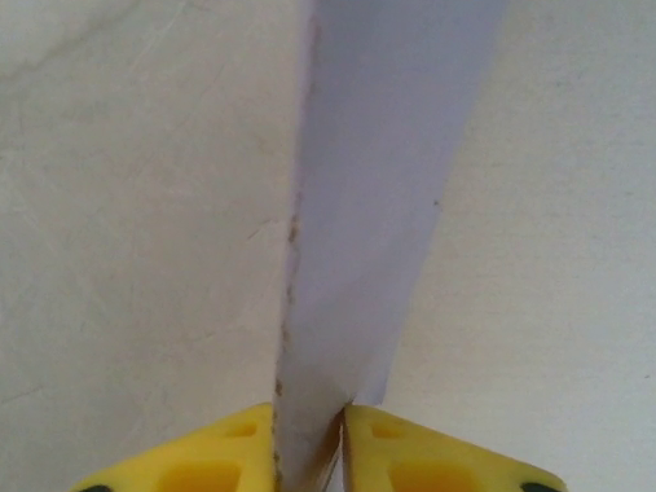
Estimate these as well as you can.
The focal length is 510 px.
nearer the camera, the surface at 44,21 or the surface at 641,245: surface at 44,21
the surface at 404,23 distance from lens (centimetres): 15
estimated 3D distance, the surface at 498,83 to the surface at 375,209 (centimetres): 6
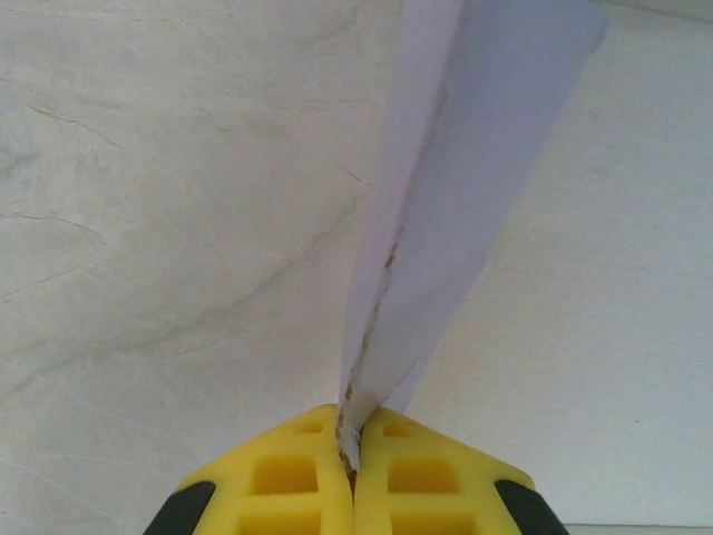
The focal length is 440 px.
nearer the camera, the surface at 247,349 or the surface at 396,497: surface at 396,497
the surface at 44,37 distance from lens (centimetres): 26
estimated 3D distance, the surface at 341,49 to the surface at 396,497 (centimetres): 32
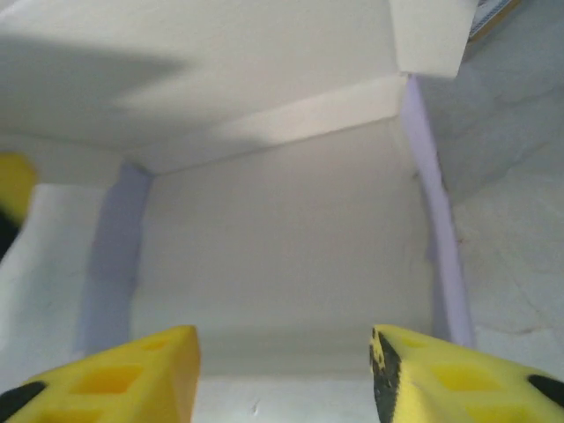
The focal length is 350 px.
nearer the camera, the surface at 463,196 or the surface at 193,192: surface at 463,196
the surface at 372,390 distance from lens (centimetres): 19
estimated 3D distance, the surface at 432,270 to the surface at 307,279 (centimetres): 7
